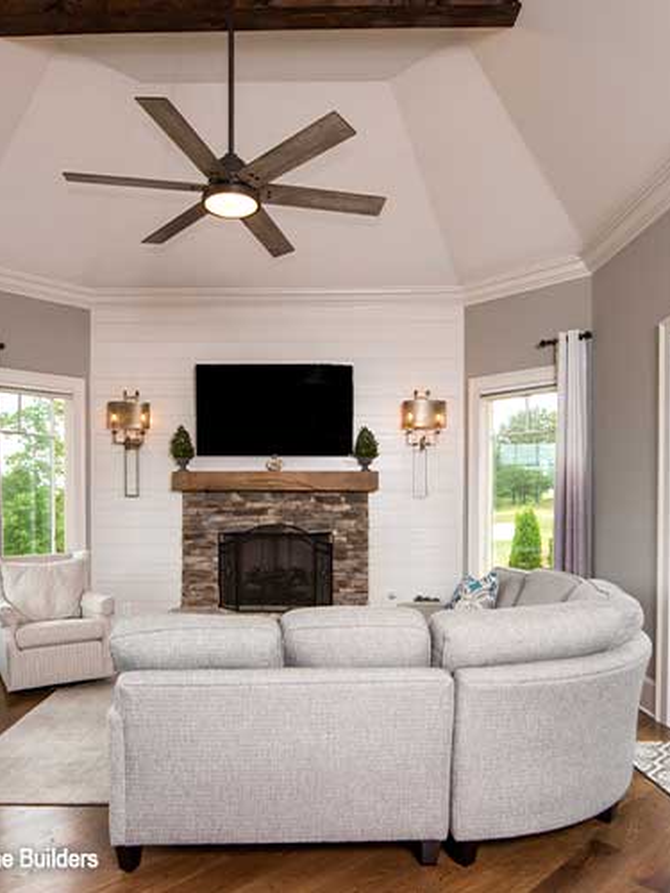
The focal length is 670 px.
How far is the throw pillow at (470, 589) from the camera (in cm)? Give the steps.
Edge pixels: (453, 589), (498, 589)
Actual size ~ 28.5 cm
Size in pixels = 498 - 453 = 45 px
Depth = focal length * actual size / size in pixels = 670 * 28.5 / 45 = 424.3 cm
